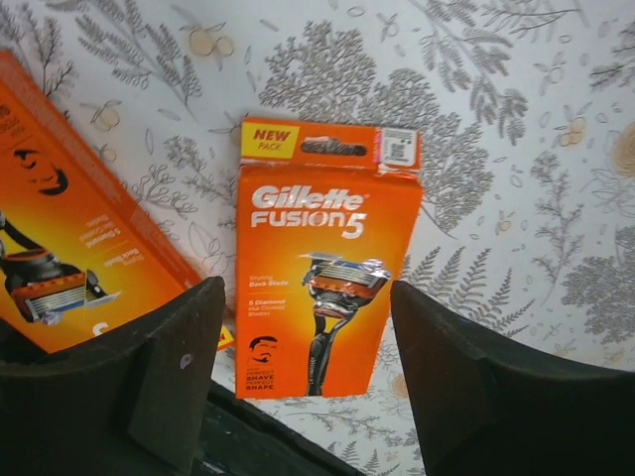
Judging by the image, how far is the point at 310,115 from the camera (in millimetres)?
208

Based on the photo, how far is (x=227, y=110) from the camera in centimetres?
20.2

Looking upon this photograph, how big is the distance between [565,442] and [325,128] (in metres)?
0.180

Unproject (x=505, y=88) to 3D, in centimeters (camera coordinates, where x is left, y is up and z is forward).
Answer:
(-10.8, 8.4, 21.2)

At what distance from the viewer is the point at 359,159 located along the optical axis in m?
0.209

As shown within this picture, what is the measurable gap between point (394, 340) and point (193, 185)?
7.58 inches

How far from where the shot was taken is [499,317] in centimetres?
30.7

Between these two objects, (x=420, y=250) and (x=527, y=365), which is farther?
(x=420, y=250)

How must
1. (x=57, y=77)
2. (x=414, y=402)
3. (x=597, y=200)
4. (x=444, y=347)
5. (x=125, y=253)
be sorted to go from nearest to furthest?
(x=444, y=347) < (x=414, y=402) < (x=57, y=77) < (x=125, y=253) < (x=597, y=200)

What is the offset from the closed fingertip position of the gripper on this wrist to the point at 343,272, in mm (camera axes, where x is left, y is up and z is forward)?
(-22, -1, 88)

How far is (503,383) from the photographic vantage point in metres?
0.064

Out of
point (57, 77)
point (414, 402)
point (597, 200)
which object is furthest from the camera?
point (597, 200)

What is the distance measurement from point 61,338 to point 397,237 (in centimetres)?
21.5

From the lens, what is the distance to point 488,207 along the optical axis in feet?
0.826

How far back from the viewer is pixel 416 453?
1.311 ft

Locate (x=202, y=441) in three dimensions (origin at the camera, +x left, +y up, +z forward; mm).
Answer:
(97, -182, 351)

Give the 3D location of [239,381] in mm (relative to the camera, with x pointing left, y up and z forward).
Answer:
(50, -99, 274)

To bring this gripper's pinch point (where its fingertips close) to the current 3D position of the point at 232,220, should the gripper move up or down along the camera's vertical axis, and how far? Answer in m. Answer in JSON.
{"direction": "up", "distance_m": 0.031}

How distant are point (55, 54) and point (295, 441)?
354 millimetres

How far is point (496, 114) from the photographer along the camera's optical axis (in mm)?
219

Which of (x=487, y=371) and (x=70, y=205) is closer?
(x=487, y=371)

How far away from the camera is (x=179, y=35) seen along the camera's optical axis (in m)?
0.182

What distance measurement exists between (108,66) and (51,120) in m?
0.037

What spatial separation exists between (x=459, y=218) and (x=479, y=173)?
0.105 ft

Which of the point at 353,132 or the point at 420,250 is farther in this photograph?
the point at 420,250

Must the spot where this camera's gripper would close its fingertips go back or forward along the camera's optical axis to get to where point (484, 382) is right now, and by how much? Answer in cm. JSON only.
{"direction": "back", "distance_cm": 7.9}

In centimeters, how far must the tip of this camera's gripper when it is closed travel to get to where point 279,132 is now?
9.3
